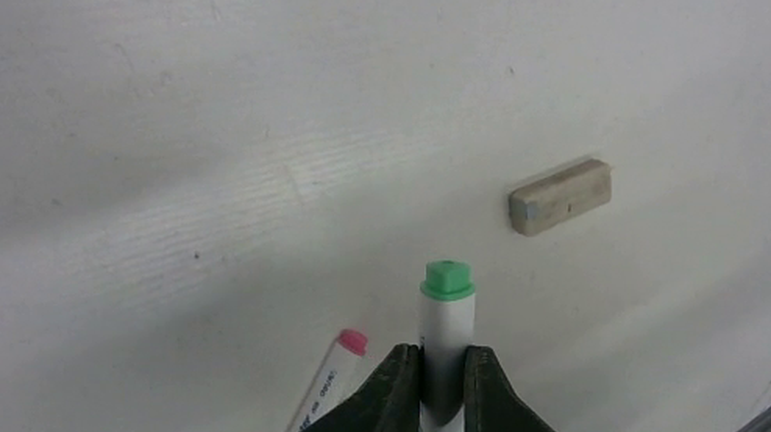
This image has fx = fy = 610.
**Question:** Which direction, left or right in the image, do you nudge the grey eraser to move it farther from the green cap located at (450,279)?
**Answer:** right

**Question:** If the grey eraser were shoved to the left across the picture, would it head toward the middle or the edge?
**Answer:** the middle

**Question:** To describe the grey eraser compared to the green cap located at (450,279) in real life, which word is accurate, smaller or bigger?
**Answer:** bigger

**Question:** If you set aside whichever of the grey eraser and the green cap located at (450,279) is farther from the camera, is the grey eraser what remains?
**Answer:** no

**Question:** If a flash went off at the camera, which object would its light reach last, the green cap located at (450,279) or the grey eraser?
**Answer:** the grey eraser

**Question:** If you cropped rows off the bottom of the photo one at a time, which of the grey eraser or the green cap located at (450,279) would disappear first?
**Answer:** the green cap

